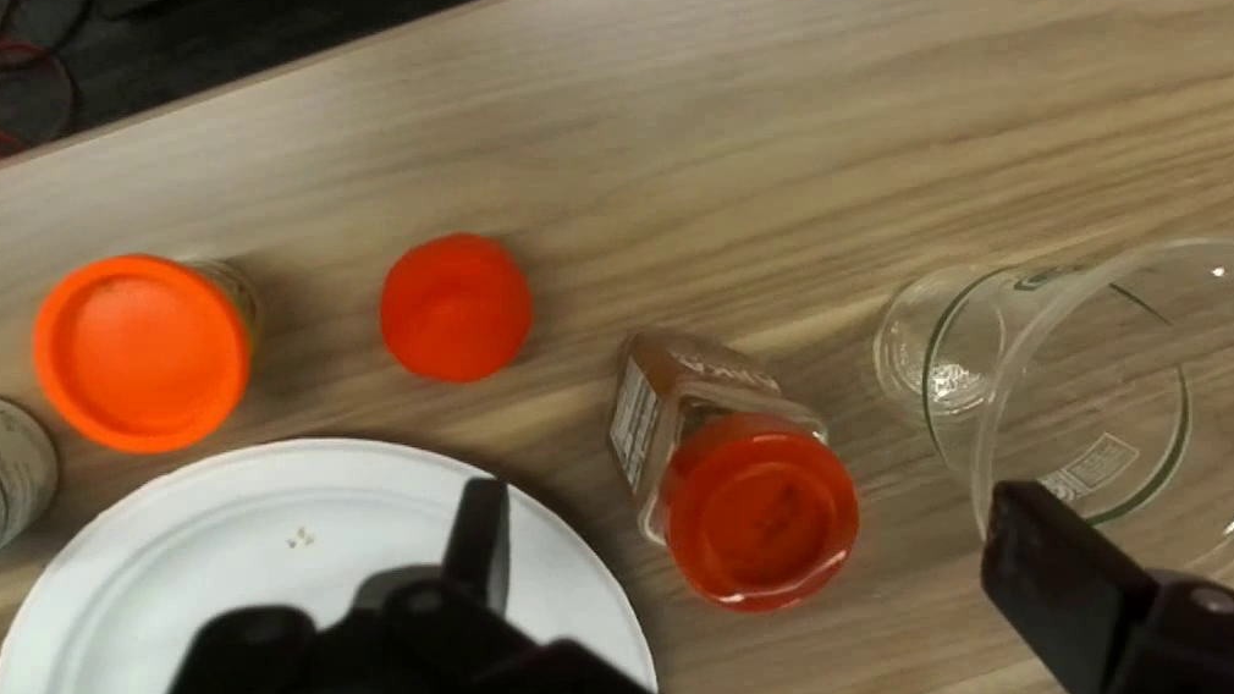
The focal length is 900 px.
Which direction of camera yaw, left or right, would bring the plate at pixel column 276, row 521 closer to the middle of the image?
left
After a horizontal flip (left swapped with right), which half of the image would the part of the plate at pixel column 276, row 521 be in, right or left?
right
